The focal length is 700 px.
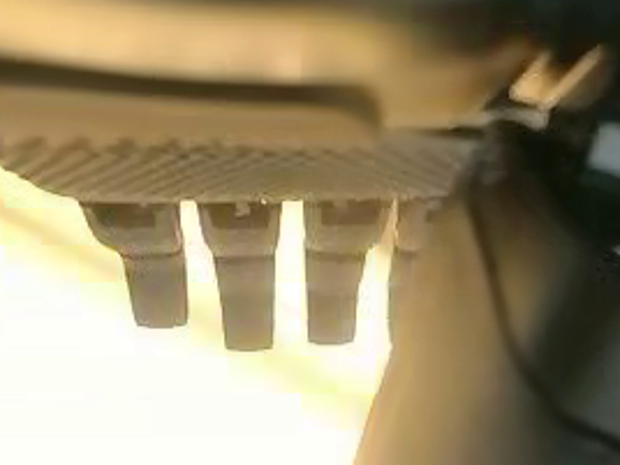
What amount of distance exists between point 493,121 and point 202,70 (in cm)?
2.3

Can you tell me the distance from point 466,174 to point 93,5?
0.031 m

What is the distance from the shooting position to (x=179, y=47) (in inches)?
2.11

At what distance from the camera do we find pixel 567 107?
5.5 centimetres

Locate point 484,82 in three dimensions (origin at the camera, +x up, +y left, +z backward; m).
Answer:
(0.011, -0.013, -0.056)

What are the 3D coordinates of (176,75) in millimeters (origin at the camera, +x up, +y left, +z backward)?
(11, 10, -56)

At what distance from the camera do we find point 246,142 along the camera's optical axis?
6.7cm

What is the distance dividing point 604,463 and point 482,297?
0.016m

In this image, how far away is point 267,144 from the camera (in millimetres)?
67

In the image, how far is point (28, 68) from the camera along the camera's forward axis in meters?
0.056

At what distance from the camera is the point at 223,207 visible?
0.118m

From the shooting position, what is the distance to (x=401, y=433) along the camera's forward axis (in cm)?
6.2

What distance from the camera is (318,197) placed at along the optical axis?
8.7cm

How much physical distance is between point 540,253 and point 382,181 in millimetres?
29

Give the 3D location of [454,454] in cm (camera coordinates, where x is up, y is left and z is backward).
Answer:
(-1.9, -1.2, -5.7)

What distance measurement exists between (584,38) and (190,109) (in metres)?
0.029

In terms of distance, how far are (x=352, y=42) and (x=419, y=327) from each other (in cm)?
2.4

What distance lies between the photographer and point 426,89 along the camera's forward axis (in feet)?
0.186
